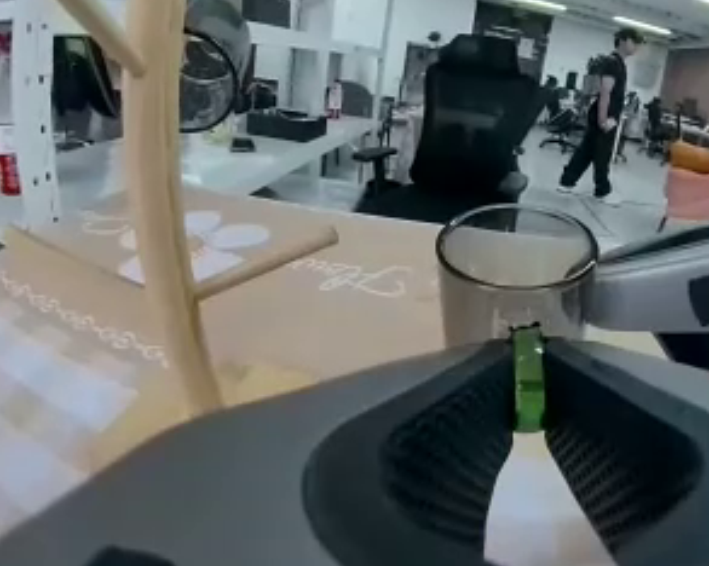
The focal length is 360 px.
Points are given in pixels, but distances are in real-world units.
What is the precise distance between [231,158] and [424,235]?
0.81 metres

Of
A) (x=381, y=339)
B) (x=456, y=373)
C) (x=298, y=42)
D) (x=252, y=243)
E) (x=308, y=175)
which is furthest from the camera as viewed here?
(x=308, y=175)

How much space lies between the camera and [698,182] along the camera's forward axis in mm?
1366

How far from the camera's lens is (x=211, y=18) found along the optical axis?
151mm

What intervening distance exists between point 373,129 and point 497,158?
94.1 cm

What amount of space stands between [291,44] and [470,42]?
0.78 meters

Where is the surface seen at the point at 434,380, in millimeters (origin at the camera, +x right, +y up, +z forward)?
(17, -24, 89)

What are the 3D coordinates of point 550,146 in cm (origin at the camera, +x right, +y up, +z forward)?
(249.8, 174.0, 409.2)

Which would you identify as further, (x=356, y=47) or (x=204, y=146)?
(x=356, y=47)

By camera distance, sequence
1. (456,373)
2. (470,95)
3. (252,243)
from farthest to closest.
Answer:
1. (470,95)
2. (252,243)
3. (456,373)

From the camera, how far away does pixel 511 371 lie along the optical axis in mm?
104

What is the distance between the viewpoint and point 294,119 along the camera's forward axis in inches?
52.21

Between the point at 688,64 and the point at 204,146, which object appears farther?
the point at 688,64

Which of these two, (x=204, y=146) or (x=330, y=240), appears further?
(x=204, y=146)

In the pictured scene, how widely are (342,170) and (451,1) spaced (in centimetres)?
323.3

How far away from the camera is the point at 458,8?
385.7cm

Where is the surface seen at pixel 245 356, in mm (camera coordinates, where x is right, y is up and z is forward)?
(-85, -58, 316)

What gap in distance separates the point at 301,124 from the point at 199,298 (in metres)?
1.29

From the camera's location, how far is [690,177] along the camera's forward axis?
1391 millimetres

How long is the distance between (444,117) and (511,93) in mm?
311

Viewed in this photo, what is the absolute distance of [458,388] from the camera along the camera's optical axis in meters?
0.09

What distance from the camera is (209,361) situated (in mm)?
192

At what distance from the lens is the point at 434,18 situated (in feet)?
13.28
